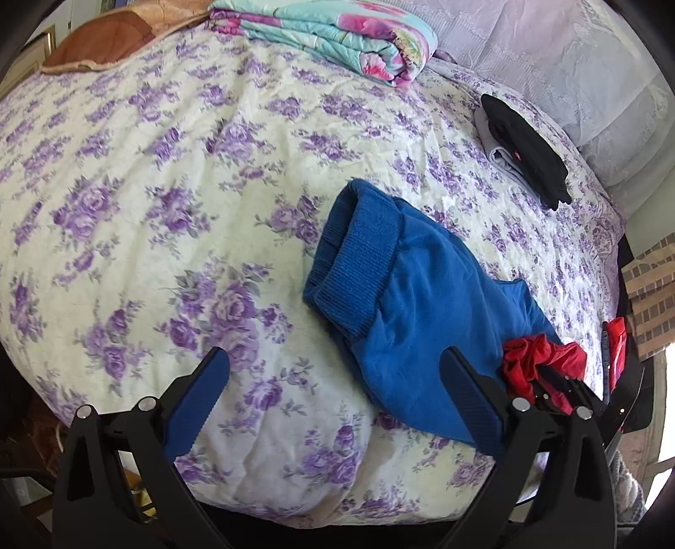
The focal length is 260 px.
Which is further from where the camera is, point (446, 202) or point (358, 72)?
point (358, 72)

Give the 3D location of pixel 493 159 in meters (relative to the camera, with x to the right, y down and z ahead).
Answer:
(0.317, -0.236, 0.407)

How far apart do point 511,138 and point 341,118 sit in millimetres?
341

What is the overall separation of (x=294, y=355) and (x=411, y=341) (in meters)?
0.072

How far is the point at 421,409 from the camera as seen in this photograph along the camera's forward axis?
0.148 meters

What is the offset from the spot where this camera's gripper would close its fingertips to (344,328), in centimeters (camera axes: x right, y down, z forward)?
(0.6, -0.8, 0.7)

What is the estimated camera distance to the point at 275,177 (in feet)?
0.654

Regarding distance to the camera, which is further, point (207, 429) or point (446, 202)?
point (446, 202)

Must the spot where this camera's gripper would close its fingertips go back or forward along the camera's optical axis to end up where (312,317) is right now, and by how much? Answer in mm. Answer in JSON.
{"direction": "forward", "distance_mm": 30}

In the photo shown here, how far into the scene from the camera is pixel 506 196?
1.202 feet

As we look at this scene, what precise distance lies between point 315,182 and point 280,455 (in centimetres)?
20.4

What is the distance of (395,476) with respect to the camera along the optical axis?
14.5cm

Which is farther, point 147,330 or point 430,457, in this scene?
point 430,457

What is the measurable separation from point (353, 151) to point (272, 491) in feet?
0.978

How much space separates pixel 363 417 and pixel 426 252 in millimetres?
116

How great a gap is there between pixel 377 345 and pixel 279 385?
0.061 metres

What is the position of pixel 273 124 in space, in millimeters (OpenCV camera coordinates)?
(-63, -157, 228)

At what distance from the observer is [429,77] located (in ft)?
1.570

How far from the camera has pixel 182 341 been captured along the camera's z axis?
0.128m

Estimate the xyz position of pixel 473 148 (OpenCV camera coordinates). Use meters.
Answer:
(0.265, -0.247, 0.396)

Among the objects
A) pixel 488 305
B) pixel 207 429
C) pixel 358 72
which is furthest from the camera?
pixel 358 72

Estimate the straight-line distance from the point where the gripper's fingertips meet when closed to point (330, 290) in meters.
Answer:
0.029

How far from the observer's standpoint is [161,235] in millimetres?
147

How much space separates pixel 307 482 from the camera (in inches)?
4.89

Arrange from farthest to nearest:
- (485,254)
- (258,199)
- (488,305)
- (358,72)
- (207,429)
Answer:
(358,72) > (485,254) > (488,305) > (258,199) > (207,429)

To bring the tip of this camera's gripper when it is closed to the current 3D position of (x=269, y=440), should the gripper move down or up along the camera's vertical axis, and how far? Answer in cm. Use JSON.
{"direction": "down", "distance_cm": 5.8}

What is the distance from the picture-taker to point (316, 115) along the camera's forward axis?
10.10 inches
